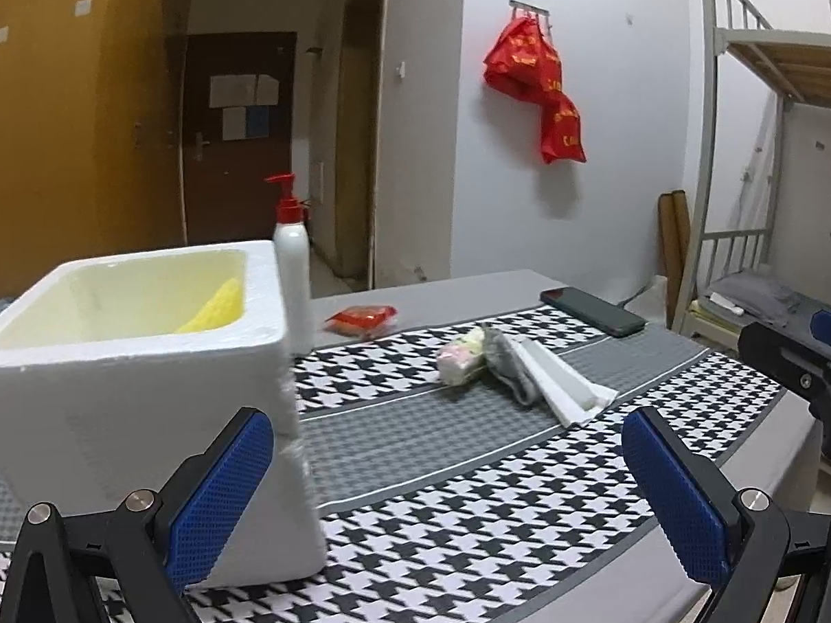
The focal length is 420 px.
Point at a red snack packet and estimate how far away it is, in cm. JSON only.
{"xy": [362, 319], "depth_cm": 51.0}
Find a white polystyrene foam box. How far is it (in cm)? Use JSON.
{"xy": [128, 400], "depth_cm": 12.6}
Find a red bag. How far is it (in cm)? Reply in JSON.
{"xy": [537, 88], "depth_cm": 143.5}
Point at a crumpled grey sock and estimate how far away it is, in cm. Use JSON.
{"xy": [505, 369], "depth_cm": 40.1}
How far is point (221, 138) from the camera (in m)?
3.204
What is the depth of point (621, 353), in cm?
49.5
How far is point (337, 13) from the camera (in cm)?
264.5
